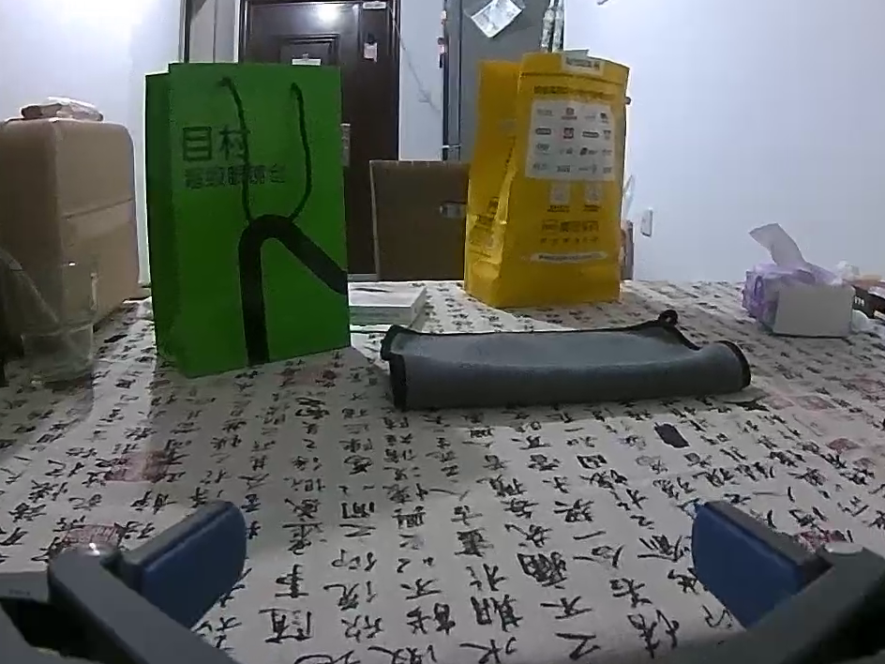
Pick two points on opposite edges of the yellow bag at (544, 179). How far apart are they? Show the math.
True size ≈ 19.9 cm
Endpoints: (469, 177), (623, 182)
Size in the image = √((623 - 469)² + (182 - 177)²) = 154 px
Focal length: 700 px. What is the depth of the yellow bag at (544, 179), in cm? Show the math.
Distance from the camera = focal length × true size / size in the image = 700 × 19.9 / 154 = 90.5 cm
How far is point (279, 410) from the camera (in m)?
0.514
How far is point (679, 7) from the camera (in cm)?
191.8
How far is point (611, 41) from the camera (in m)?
2.562
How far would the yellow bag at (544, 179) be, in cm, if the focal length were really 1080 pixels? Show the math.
Distance from the camera = focal length × true size / size in the image = 1080 × 19.9 / 154 = 139.6 cm
